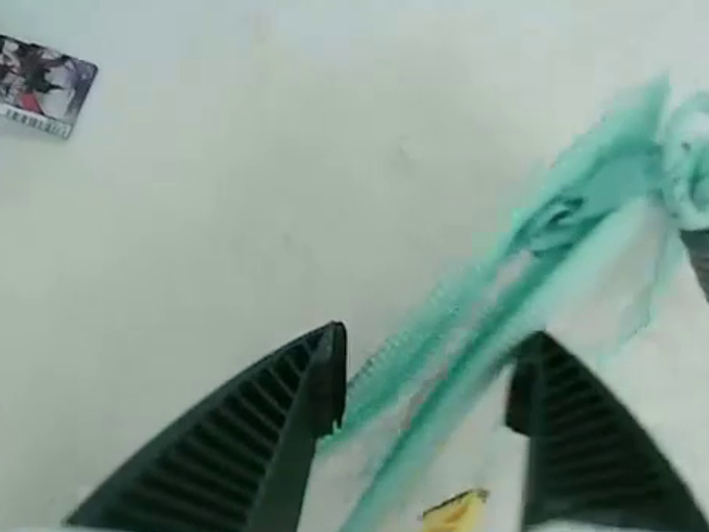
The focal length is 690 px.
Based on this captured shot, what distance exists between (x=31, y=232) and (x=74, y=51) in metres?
0.12

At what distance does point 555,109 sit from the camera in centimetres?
34.8

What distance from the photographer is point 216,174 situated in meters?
0.40

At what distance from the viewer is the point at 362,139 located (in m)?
0.38

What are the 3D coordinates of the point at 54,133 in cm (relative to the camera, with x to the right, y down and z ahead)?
(-18.6, -8.3, 43.9)

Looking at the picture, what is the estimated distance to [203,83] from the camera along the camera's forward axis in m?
0.41

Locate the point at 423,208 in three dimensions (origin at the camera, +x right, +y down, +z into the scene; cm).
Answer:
(3.7, -3.1, 36.6)

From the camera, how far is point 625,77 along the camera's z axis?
33.9cm

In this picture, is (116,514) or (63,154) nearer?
(116,514)

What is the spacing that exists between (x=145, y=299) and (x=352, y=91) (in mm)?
167

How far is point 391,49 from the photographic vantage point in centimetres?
37.3

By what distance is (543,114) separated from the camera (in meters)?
0.35

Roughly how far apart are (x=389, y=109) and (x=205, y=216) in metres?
0.12

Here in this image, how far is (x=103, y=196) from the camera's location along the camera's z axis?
423 mm

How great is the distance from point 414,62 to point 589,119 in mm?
97

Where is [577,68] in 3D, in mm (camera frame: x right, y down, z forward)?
(114, -101, 346)

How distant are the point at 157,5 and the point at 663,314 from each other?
1.123 feet

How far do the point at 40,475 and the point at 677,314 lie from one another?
1.145 feet

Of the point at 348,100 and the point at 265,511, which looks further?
the point at 348,100

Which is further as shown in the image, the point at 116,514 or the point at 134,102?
the point at 134,102

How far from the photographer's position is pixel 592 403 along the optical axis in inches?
4.42
